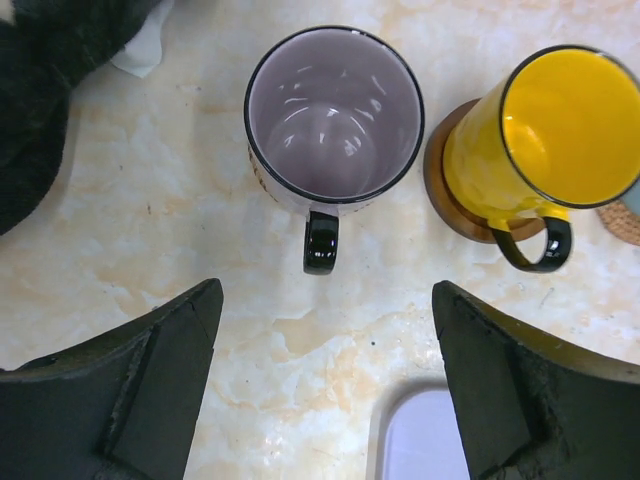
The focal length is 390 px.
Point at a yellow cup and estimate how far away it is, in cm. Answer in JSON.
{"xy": [547, 147], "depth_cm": 27.6}
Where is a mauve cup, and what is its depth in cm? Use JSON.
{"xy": [334, 112], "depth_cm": 27.1}
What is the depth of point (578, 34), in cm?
31.4
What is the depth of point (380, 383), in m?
0.273
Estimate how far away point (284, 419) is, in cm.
26.4
